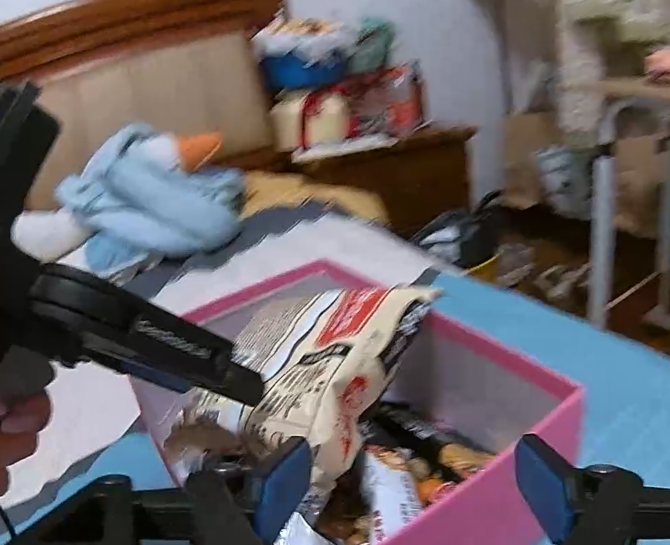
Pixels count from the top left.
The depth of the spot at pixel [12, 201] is 0.17 m.
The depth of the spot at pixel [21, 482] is 0.43 m.
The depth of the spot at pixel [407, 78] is 1.25 m.
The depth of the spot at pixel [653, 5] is 1.05 m.
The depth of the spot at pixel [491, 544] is 0.24 m.
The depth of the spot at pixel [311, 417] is 0.27 m.
